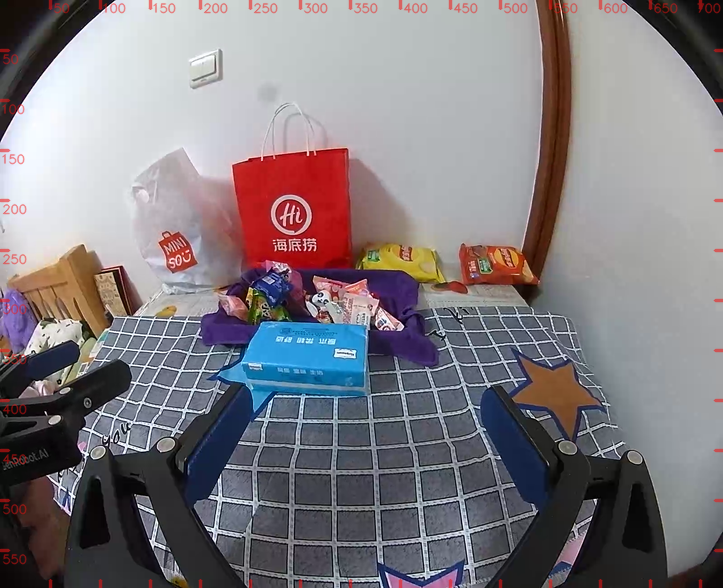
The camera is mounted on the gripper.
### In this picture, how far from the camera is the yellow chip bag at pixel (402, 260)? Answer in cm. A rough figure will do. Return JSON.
{"answer_cm": 59}

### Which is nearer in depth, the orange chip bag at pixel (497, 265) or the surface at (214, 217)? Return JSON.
{"answer": "surface at (214, 217)"}

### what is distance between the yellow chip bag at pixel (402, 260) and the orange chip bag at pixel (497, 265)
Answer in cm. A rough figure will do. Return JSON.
{"answer_cm": 23}

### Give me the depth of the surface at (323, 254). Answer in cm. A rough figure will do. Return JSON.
{"answer_cm": 56}

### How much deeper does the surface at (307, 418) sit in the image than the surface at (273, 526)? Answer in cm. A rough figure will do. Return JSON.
{"answer_cm": 12}

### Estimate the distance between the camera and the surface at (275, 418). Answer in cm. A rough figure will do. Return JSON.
{"answer_cm": 31}

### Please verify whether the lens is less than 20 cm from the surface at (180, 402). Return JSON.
{"answer": false}

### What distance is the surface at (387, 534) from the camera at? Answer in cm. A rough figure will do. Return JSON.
{"answer_cm": 20}

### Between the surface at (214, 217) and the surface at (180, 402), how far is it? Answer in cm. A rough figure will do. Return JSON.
{"answer_cm": 39}

